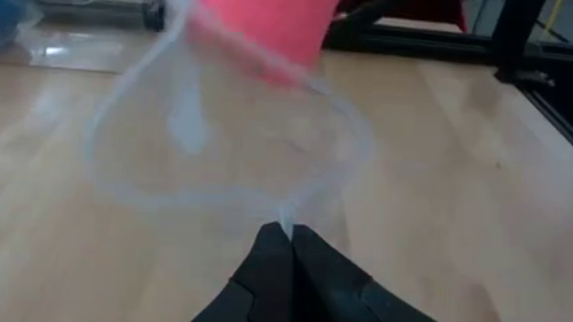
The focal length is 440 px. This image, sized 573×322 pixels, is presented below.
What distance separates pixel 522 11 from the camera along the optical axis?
0.59 meters

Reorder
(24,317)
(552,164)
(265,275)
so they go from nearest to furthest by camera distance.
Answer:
(265,275) → (24,317) → (552,164)

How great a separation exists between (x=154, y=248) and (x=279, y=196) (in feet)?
0.35

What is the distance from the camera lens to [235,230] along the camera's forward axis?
1.006 ft

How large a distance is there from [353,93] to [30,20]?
42.2 cm

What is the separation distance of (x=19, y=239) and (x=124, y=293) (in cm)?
8.7

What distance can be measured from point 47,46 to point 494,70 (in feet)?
1.95

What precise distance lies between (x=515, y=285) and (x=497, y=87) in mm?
348

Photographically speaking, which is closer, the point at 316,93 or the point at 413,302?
the point at 413,302

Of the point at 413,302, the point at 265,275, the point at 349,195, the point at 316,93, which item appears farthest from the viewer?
the point at 316,93

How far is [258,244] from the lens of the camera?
92 mm

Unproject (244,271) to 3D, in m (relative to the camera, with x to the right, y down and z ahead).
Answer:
(-0.008, 0.020, 0.077)

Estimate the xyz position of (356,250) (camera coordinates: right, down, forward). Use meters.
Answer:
(0.048, 0.062, 0.306)

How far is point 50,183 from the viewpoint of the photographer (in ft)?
1.05

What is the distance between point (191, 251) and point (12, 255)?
11.4 centimetres

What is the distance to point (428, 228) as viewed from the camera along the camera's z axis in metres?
0.34

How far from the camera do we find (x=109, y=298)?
0.810ft

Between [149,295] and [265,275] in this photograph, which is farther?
[149,295]

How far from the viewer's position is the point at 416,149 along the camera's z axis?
1.403 feet

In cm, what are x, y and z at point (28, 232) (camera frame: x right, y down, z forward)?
(-17.5, 4.9, 27.8)

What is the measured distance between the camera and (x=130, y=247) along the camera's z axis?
281mm

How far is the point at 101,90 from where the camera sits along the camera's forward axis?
453mm
